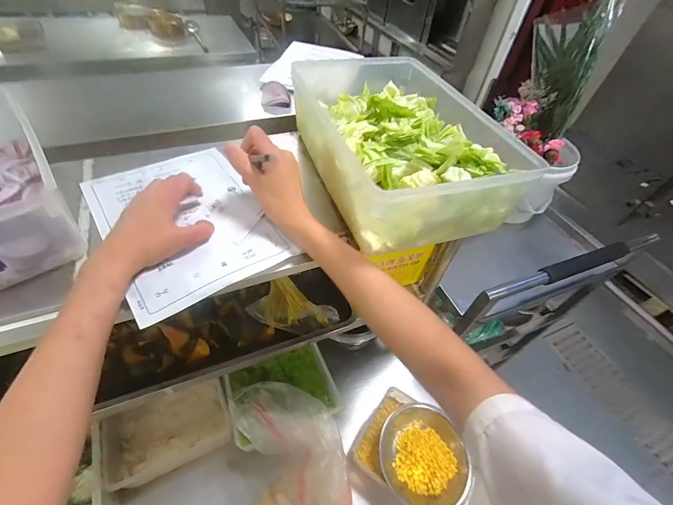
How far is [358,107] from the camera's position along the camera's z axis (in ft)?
1.839

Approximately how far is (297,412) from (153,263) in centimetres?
48.4

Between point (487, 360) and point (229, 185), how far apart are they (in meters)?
1.416

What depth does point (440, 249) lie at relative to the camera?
67.1 cm

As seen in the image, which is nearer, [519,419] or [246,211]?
[519,419]

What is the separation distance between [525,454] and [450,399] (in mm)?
82

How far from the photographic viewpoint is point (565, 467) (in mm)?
230

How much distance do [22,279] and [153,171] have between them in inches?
9.03

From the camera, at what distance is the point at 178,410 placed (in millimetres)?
770

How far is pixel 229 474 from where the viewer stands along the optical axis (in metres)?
0.728

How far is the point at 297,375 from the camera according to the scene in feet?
2.733

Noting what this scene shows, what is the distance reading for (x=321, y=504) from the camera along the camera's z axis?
24.13 inches

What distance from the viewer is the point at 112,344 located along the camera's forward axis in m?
0.570

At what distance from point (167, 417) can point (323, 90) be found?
2.672ft

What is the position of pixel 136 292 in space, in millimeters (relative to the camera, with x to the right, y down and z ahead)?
(-228, 46, 363)

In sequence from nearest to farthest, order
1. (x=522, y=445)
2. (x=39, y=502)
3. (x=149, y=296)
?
(x=39, y=502), (x=522, y=445), (x=149, y=296)

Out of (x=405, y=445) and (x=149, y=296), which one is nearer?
(x=149, y=296)

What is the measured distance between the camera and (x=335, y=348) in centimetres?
100.2

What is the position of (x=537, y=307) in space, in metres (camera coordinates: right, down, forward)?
(0.754, 0.207, 1.193)

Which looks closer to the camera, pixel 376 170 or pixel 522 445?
pixel 522 445

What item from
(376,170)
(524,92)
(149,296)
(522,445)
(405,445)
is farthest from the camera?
(524,92)

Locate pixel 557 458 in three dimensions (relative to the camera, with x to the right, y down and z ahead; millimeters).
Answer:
(164, 153, 236)

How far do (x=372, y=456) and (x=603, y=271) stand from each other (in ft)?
2.891
